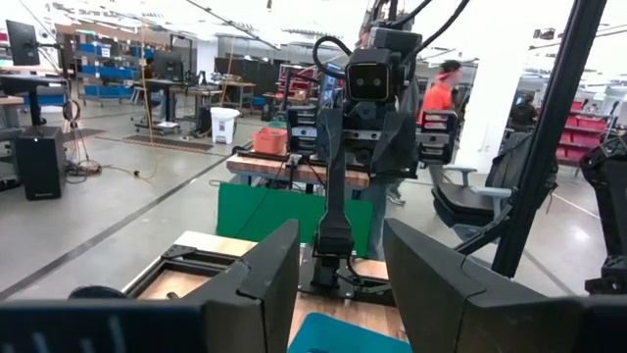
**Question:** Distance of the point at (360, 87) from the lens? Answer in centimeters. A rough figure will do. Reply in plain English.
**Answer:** The point at (360, 87) sits about 35 cm away.

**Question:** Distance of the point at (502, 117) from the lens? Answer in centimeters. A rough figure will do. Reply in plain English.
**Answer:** The point at (502, 117) sits about 379 cm away.

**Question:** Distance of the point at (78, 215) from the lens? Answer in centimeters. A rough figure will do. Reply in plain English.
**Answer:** The point at (78, 215) sits about 268 cm away.

